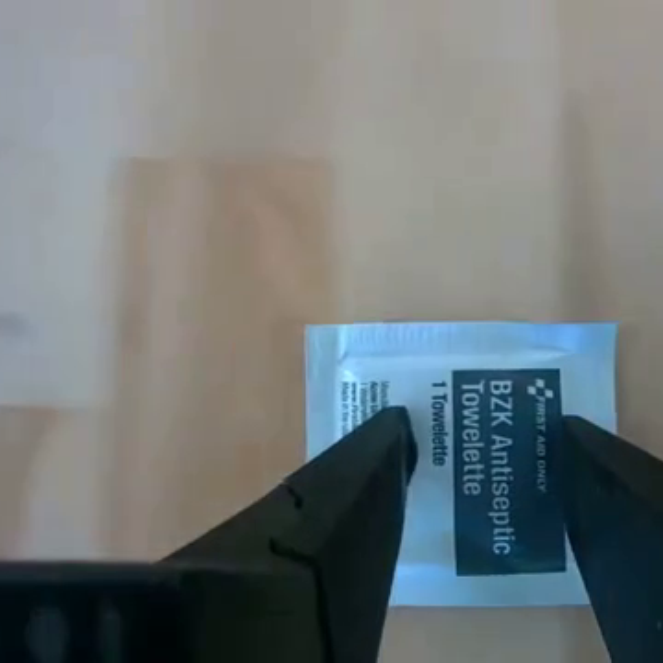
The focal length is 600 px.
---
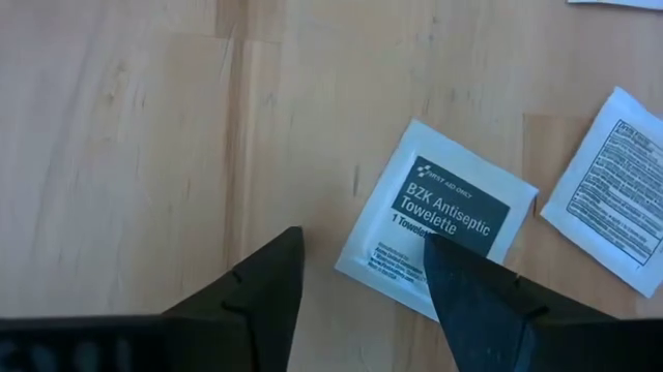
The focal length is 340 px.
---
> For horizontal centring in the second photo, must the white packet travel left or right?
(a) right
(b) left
b
